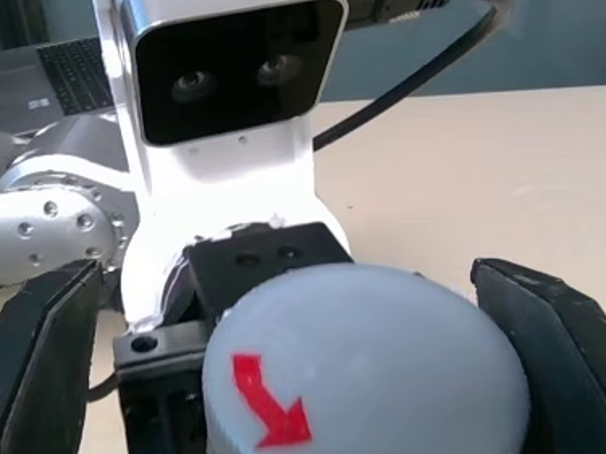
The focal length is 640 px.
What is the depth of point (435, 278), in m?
0.44
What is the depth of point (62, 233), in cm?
23.9
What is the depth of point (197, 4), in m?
0.13
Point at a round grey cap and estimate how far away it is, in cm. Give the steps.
Location: (364, 390)
Edges: (206, 404), (527, 400)
Size in the image = √((527 - 206)² + (404 - 400)²) = 321 px
True size ≈ 4.7 cm
Depth = focal length · true size / size in the image = 640 · 4.7 / 321 = 9.4 cm
